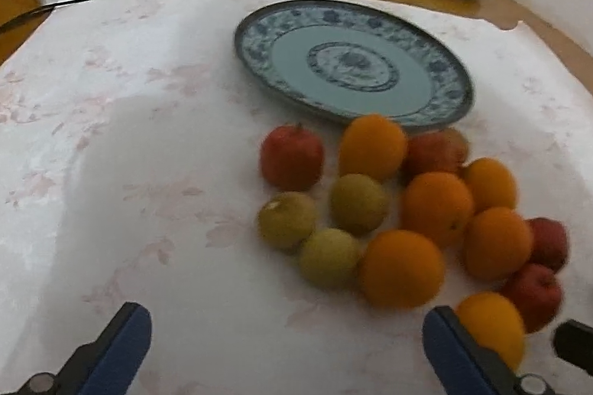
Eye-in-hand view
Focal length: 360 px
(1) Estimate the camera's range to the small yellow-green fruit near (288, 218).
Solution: 14.4 cm.
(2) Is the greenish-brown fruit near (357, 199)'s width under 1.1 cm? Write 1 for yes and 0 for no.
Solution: 0
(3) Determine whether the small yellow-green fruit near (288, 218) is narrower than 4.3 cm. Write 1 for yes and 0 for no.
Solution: 1
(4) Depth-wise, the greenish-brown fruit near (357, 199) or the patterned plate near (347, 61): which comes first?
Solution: The greenish-brown fruit.
